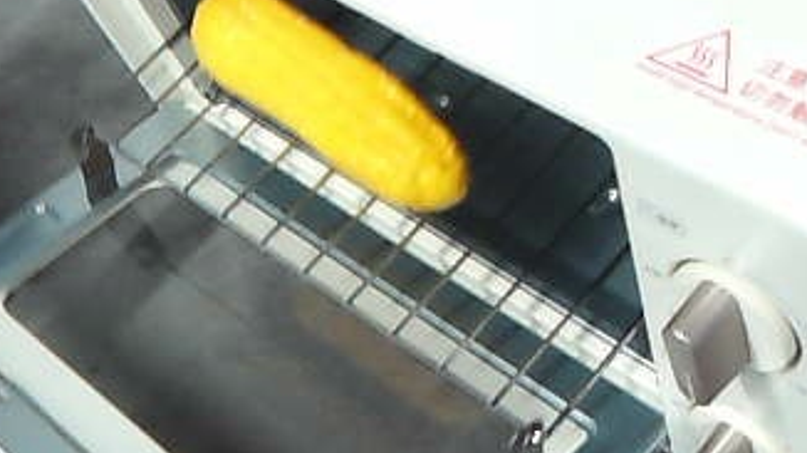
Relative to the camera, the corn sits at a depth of 37.7 centimetres.
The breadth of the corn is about 3.7 centimetres.
